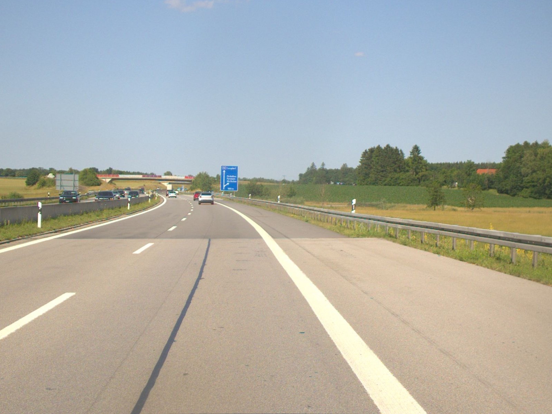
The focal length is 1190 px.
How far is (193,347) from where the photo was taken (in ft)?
38.8

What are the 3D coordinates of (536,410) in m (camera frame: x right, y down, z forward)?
(1.86, 1.44, 8.50)

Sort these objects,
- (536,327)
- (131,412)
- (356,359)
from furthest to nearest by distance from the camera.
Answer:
(536,327) → (356,359) → (131,412)

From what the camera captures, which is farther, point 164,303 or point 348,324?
point 164,303

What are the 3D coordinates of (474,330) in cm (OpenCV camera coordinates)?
(224, 139, 1341)

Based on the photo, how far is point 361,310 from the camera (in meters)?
15.7

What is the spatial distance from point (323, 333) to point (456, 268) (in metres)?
11.6

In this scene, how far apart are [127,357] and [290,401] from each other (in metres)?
2.75

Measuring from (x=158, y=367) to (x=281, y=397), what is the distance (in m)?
1.80

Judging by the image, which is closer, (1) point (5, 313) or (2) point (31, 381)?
(2) point (31, 381)

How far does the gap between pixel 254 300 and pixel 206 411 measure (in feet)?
28.7

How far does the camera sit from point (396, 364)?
35.1ft

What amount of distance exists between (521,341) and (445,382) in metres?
2.86

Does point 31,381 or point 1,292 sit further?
point 1,292

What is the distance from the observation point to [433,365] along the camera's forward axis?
10702 millimetres

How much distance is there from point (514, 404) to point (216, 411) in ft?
7.20

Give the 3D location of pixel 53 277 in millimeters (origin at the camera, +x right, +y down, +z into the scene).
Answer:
(-4056, 1283, 21531)

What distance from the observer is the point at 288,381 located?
9.74m

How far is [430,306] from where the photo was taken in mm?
16188

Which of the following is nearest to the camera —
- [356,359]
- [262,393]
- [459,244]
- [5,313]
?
[262,393]

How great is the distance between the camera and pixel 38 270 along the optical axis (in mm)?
23515

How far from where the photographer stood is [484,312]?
609 inches

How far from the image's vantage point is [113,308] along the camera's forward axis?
1586cm
